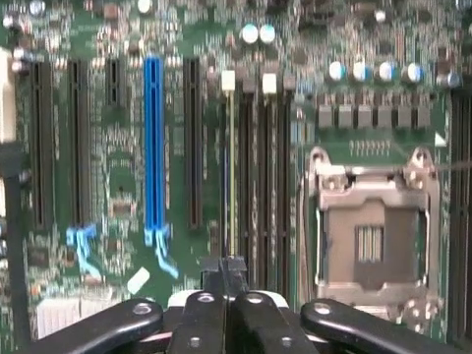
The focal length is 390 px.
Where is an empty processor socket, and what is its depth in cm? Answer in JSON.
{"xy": [370, 241], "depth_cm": 20.8}
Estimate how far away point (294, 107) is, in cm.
20.9
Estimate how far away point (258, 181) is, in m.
0.209
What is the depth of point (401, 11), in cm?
20.6
